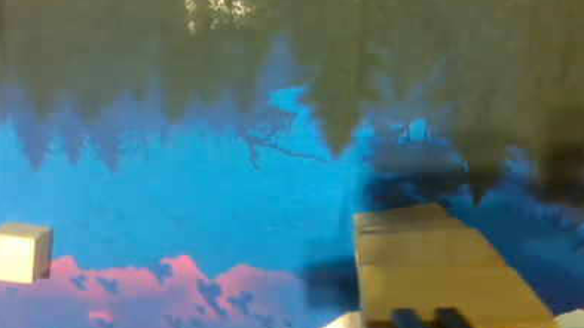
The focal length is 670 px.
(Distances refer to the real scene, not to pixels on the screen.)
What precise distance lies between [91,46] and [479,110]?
0.253 meters

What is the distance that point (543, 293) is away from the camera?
0.452 meters

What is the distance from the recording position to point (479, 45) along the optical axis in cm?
43.1

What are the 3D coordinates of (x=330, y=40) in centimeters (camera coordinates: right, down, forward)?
(2.5, -7.9, 43.1)

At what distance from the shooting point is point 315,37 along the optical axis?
43.1cm

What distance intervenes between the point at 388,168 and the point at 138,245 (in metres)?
0.173

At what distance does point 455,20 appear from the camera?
429 millimetres

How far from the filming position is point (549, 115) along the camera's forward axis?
437 mm

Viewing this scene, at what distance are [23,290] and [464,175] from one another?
0.302m

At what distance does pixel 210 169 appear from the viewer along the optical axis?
44.2cm

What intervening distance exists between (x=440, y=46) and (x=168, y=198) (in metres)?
0.203

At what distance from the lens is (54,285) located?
451 mm

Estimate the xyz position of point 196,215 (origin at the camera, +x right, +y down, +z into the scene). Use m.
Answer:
(-0.063, 0.034, 0.446)

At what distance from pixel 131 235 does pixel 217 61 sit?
0.419ft

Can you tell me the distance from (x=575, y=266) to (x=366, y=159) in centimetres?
16.0

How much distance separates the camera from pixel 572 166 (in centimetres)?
44.1

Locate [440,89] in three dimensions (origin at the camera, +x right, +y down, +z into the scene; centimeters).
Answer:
(9.7, -4.8, 43.5)

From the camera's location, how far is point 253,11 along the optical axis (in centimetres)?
42.9
